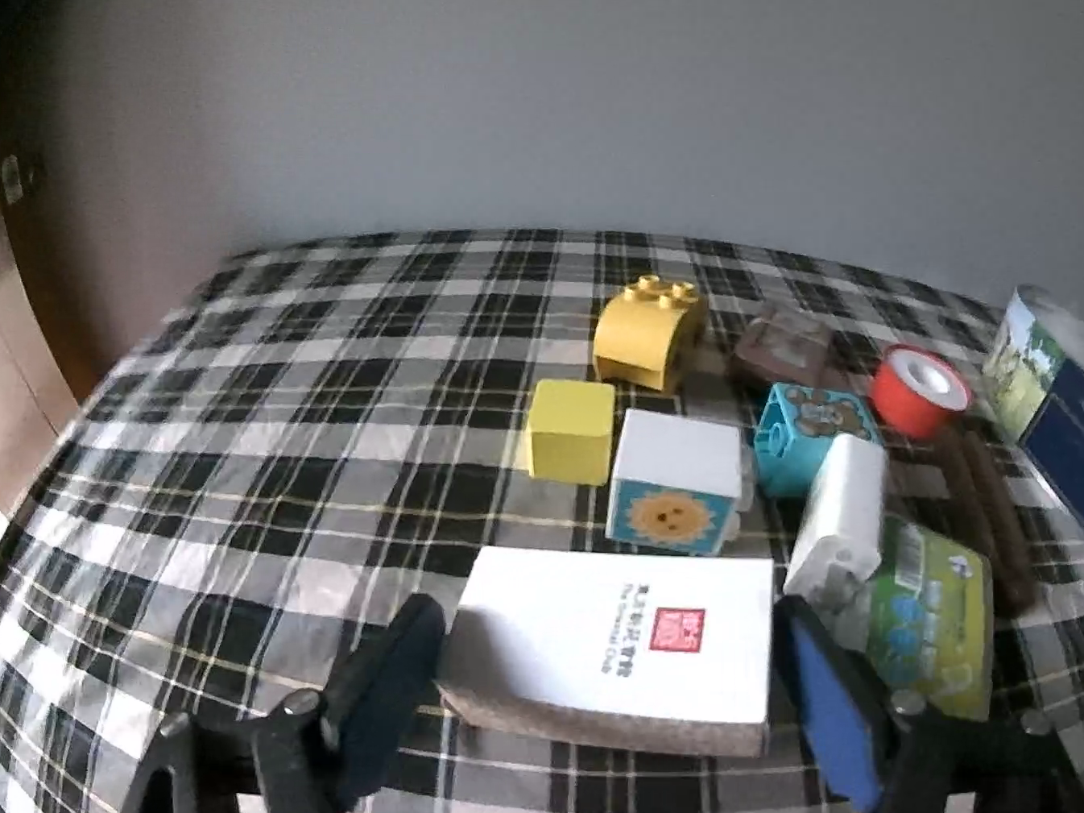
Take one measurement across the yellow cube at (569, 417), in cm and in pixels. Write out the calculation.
Actual size ≈ 3.7 cm
Endpoints: (564, 481), (572, 381)
Size in pixels = √((572 - 564)² + (481 - 381)²) = 100 px
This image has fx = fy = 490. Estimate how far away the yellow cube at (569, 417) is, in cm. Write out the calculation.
Depth = focal length × actual size / size in pixels = 490 × 3.7 / 100 = 18.1 cm
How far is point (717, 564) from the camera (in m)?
0.11
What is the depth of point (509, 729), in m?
0.11
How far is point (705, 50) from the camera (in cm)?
25.5
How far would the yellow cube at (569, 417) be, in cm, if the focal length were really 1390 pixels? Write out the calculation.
Depth = focal length × actual size / size in pixels = 1390 × 3.7 / 100 = 51.4 cm
